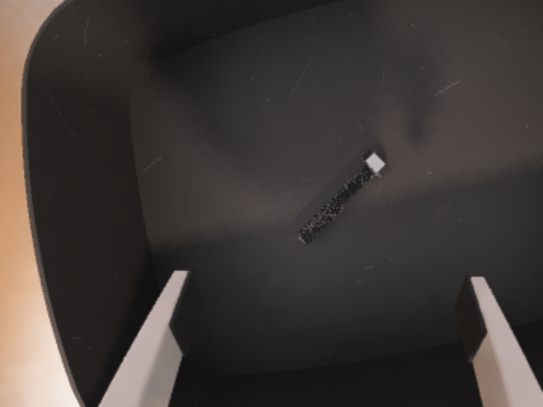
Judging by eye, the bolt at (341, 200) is 176 millimetres from the camera.
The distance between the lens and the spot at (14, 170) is 264 millimetres.
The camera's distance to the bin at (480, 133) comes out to 164 millimetres.
